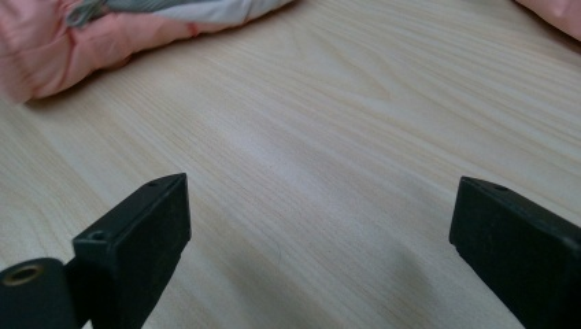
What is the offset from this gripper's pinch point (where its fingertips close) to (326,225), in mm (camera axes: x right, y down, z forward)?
(6, 19, 10)

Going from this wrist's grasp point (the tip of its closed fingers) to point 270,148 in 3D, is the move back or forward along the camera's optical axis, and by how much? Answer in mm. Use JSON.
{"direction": "forward", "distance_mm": 31}

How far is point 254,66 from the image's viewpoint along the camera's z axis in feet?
0.573

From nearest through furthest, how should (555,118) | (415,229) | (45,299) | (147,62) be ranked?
(45,299), (415,229), (555,118), (147,62)

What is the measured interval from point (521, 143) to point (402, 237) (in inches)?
3.18

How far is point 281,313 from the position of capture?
106mm

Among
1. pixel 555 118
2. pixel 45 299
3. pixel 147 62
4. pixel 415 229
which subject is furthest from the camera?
pixel 147 62

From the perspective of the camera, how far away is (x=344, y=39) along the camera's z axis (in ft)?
0.614

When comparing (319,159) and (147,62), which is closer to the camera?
(319,159)

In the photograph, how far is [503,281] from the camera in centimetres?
7.3

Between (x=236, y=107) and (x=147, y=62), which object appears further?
(x=147, y=62)

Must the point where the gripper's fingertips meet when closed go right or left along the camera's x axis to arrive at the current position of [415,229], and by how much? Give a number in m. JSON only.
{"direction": "right", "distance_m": 0.042}

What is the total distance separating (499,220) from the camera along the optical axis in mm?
74

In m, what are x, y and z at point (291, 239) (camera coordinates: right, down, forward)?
(0.000, 0.030, 0.120)

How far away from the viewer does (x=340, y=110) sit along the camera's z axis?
0.510ft

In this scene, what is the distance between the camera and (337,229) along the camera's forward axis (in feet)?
0.400

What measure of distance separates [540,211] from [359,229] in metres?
0.063

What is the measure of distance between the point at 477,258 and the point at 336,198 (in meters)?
0.059

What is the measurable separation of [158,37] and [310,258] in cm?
15.2

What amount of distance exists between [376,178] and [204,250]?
0.259 ft

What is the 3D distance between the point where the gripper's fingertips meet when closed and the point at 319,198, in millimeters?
19

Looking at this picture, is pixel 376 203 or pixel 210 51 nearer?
pixel 376 203

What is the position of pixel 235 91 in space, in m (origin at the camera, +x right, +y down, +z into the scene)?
(-0.030, -0.040, 0.165)

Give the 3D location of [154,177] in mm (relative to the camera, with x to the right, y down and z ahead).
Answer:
(-62, 6, 136)

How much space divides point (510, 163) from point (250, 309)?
5.15 inches

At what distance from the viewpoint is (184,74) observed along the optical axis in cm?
17.2

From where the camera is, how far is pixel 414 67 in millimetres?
172
